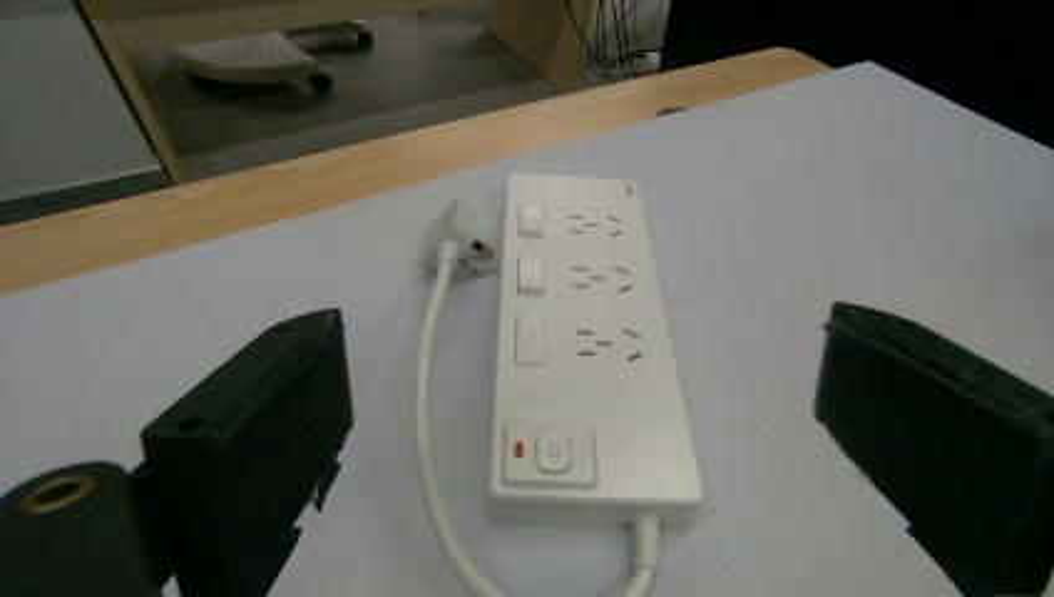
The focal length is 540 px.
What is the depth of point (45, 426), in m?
0.24
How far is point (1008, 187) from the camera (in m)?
0.43
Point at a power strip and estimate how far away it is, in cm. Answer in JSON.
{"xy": [590, 453], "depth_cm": 22.0}
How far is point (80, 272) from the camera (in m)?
0.33
